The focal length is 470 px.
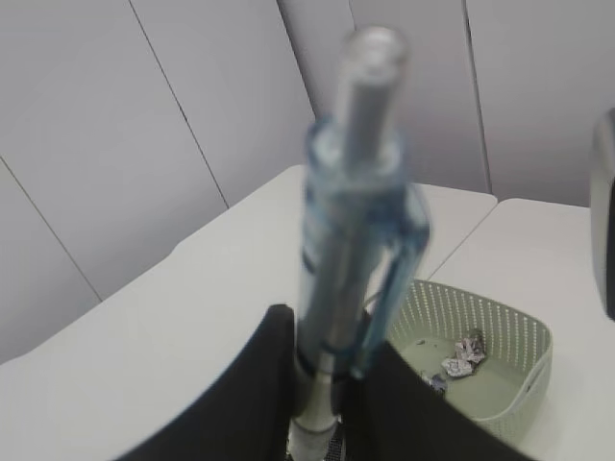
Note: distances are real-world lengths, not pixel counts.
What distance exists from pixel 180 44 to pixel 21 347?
75.4 centimetres

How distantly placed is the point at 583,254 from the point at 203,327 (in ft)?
2.01

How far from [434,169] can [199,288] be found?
25.82 inches

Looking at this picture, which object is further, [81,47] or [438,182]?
[438,182]

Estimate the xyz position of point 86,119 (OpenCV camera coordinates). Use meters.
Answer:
(-0.473, -0.202, 1.013)

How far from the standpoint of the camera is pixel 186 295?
0.92 m

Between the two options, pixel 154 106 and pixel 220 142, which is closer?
pixel 154 106

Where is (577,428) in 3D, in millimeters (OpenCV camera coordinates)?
(276, 220, 489)

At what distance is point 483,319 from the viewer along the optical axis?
0.58 metres

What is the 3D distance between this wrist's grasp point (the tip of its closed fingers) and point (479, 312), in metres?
0.51

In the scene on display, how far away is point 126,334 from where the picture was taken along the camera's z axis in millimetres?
873

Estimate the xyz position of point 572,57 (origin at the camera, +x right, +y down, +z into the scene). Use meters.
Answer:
(0.459, -0.274, 0.828)

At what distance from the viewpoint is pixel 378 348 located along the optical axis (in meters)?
0.10

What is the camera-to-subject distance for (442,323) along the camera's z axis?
24.71 inches

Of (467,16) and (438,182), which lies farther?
(438,182)

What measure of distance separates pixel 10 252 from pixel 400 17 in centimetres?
95.7

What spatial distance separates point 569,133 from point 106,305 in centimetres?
97.3

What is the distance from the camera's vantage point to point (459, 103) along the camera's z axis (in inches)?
40.98

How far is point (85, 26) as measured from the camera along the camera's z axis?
97.9cm

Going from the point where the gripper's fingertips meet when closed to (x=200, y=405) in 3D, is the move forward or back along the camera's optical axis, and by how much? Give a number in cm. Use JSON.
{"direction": "back", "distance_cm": 4.5}

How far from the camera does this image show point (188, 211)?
3.992 ft

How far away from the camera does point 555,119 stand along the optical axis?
35.67 inches

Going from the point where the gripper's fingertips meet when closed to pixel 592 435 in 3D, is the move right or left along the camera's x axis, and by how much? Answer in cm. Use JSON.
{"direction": "right", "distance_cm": 28.4}

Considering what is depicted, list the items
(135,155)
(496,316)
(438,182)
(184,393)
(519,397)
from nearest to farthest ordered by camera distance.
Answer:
1. (519,397)
2. (496,316)
3. (184,393)
4. (135,155)
5. (438,182)

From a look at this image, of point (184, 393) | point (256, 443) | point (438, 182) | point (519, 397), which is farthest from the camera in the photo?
point (438, 182)

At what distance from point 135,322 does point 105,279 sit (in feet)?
0.87

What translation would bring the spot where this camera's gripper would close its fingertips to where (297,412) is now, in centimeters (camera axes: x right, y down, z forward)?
(-0.5, 1.2, -1.6)
